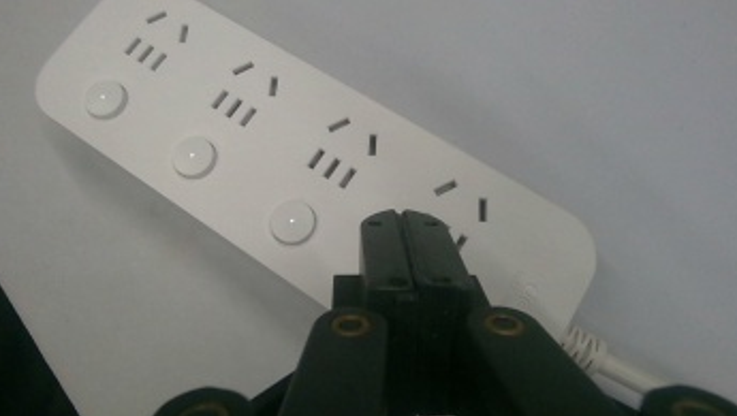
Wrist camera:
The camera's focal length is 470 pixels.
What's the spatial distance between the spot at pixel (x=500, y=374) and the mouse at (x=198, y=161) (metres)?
I can't spot any mouse.
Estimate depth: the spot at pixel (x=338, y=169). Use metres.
About 0.155 m
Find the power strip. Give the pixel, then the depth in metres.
(x=251, y=146), 0.158 m
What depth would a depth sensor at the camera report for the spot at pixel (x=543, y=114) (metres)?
About 0.192 m
